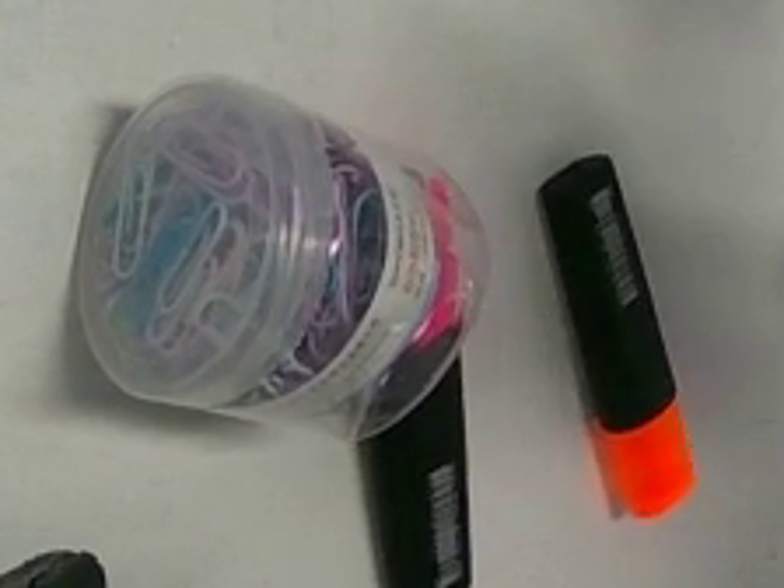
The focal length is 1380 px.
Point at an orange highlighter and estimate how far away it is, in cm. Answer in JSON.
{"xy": [621, 330], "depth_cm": 37.3}
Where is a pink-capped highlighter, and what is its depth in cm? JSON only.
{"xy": [428, 512], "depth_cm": 33.0}
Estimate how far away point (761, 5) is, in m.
0.42
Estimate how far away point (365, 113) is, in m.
0.31
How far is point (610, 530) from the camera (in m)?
0.41
